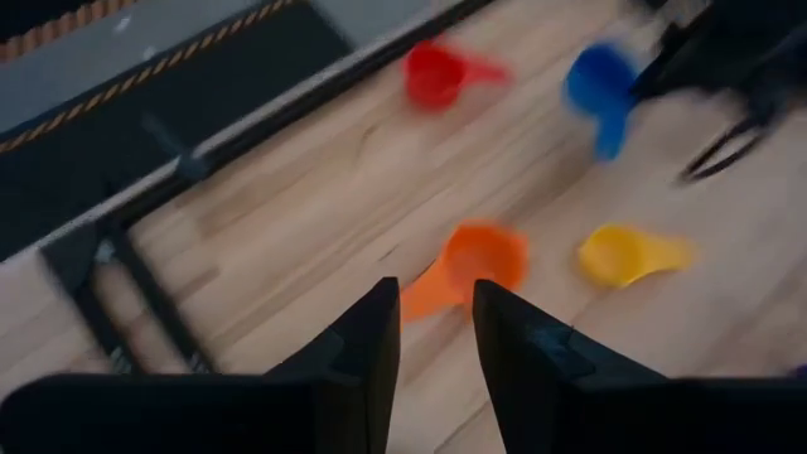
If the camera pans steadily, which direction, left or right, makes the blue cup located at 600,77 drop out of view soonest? Left
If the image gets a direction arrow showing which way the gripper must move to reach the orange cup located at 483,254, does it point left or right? Right
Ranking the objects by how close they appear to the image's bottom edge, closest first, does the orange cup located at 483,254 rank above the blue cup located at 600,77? Yes
